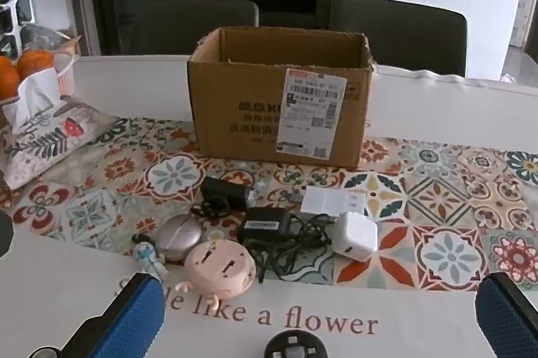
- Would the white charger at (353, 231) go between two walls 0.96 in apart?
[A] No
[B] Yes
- A
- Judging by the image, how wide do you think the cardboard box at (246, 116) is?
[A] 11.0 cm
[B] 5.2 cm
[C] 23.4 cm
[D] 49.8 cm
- C
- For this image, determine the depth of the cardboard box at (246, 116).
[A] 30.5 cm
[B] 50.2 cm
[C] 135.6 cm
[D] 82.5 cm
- B
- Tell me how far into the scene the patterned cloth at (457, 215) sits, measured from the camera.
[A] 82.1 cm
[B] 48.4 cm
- B
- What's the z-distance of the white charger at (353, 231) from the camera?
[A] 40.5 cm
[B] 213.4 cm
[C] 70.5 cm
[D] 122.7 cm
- A
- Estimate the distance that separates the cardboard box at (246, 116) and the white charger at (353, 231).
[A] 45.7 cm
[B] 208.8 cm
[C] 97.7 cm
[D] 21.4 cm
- D
